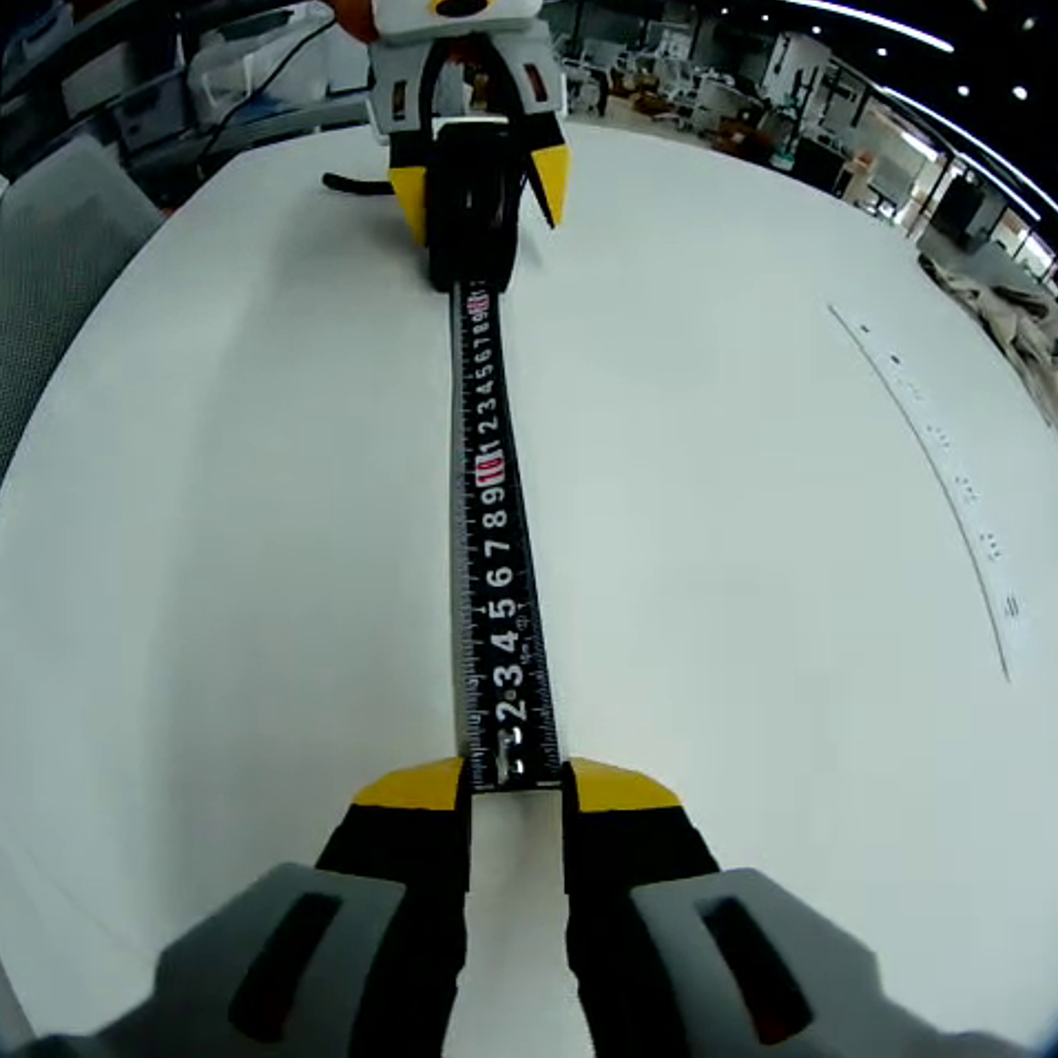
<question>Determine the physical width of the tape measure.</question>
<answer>Approx. 0.023 metres.</answer>
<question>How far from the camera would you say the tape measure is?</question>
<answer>Approx. 0.122 metres.</answer>
